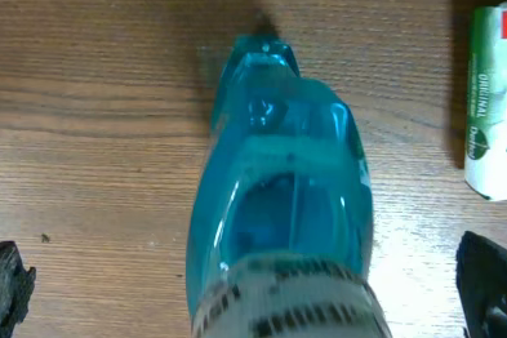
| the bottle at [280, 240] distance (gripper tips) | 3 cm. |
